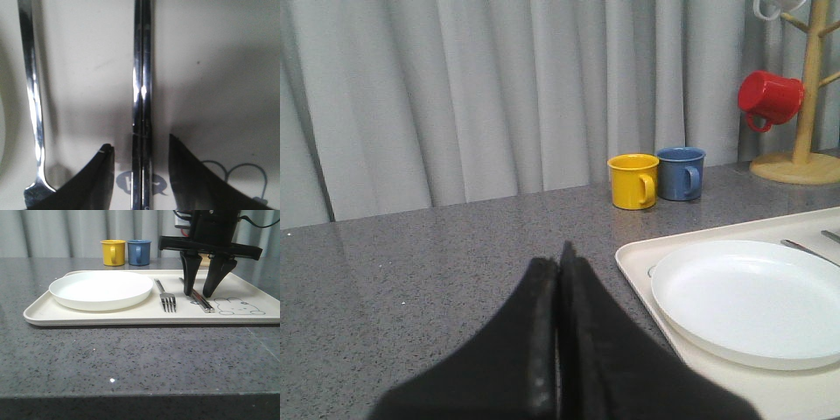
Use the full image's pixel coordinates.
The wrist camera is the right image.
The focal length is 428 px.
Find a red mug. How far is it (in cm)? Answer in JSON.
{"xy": [769, 98], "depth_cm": 67.4}
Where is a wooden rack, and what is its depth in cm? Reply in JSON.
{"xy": [807, 105], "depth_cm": 70.4}
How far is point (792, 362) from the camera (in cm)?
32.2
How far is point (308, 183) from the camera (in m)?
0.682
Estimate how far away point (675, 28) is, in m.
0.726
